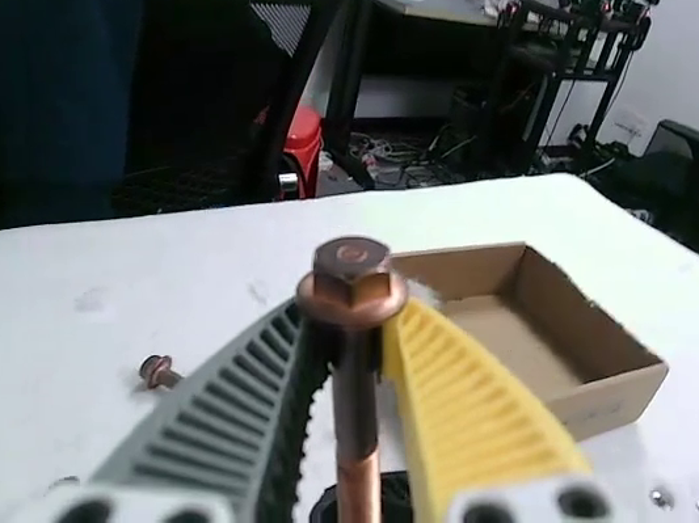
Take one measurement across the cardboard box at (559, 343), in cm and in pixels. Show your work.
Real span ≈ 16.2 cm
Opposite edges: (459, 249), (637, 417)
Span in the image = √((637 − 459)² + (417 − 249)²) = 245 px
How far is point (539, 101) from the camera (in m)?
2.325
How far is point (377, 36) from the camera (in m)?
2.258
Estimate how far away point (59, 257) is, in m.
0.423
